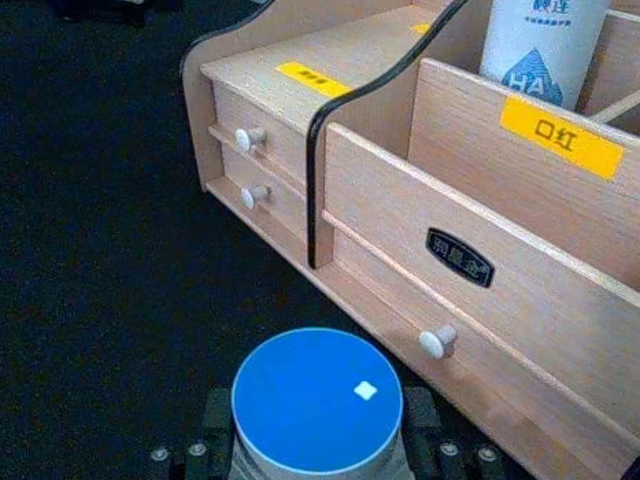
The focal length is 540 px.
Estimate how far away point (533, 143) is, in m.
0.218
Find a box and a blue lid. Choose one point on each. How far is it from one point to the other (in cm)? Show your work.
Box: pixel (572, 306), depth ≈ 16.6 cm
Blue lid: pixel (314, 410), depth ≈ 14.8 cm
Offset across the image ≈ 8.5 cm
Depth offset = 16.6 − 14.8 = 1.8 cm
Total distance = √(offset across the image² + depth offset²) = √(8.5² + 1.8²) = 8.7 cm
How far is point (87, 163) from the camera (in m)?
0.384
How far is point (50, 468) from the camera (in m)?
0.212
